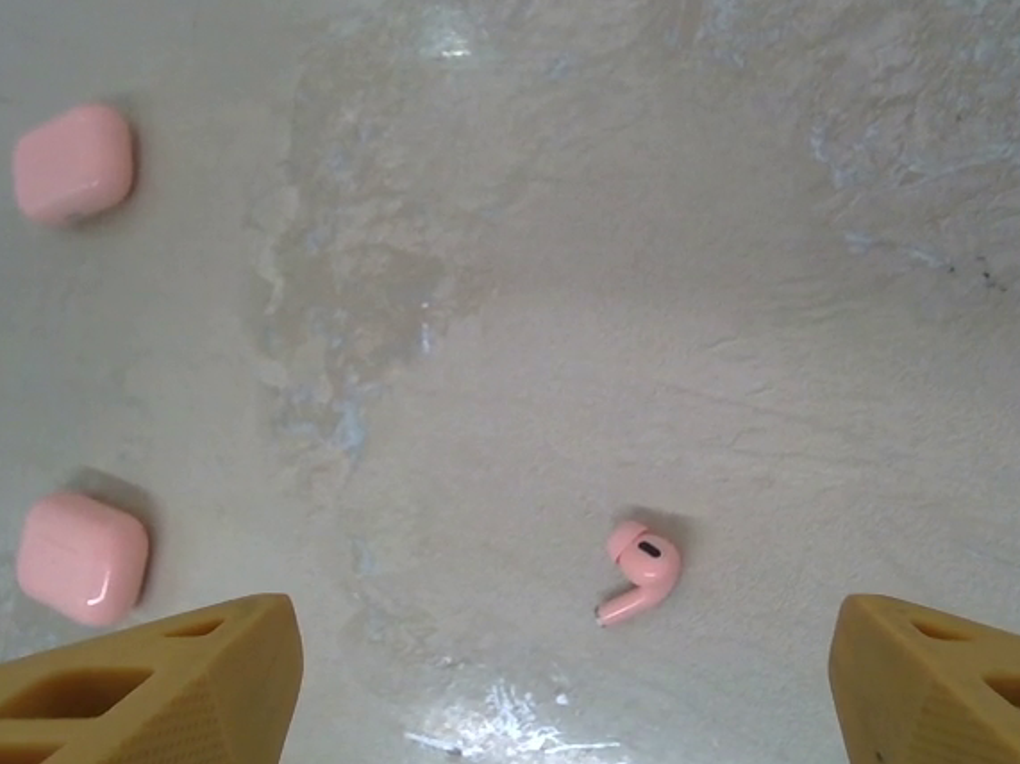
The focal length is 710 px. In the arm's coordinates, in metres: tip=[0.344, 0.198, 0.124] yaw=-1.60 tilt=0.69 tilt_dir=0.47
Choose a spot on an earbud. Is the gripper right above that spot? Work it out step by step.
Earbud: pixel (645, 556)
Spot straight below the gripper: (715, 542)
Gap right in the picture: about -0.017 m
Gap up in the picture: about -0.002 m
Picture right, in the arm's axes = (cos(yaw), sin(yaw)) = (cos(-1.60), sin(-1.60)) = (-0.029, -1.000)
Picture up, in the arm's axes = (-sin(yaw), cos(yaw)) = (1.000, -0.029)
Move = gap right * picture right + gap up * picture up = -0.017 * (-0.029, -1.000) + (-0.002) * (1.000, -0.029) = (-0.002, 0.017) m
Goal = tip + move = (0.344, 0.198) + (-0.002, 0.017) = (0.342, 0.215) m
Distance to move = sqrt((-0.002)^2 + 0.017^2) = 0.017 m
Lined up (within 0.02 m)? 0.017 < 0.02, so yes
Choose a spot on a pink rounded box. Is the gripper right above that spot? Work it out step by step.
Pink rounded box: pixel (83, 556)
Spot straight below the gripper: (715, 542)
Gap right in the picture: about -0.238 m
Gap up in the picture: about -0.014 m
Picture right, in the arm's axes = (cos(yaw), sin(yaw)) = (cos(-1.60), sin(-1.60)) = (-0.029, -1.000)
Picture up, in the arm's axes = (-sin(yaw), cos(yaw)) = (1.000, -0.029)
Move = gap right * picture right + gap up * picture up = -0.238 * (-0.029, -1.000) + (-0.014) * (1.000, -0.029) = (-0.007, 0.238) m
Goal = tip + move = (0.344, 0.198) + (-0.007, 0.238) = (0.337, 0.436) m
Distance to move = sqrt((-0.007)^2 + 0.238^2) = 0.238 m
Lined up (within 0.02 m)? 0.238 >= 0.02, so no
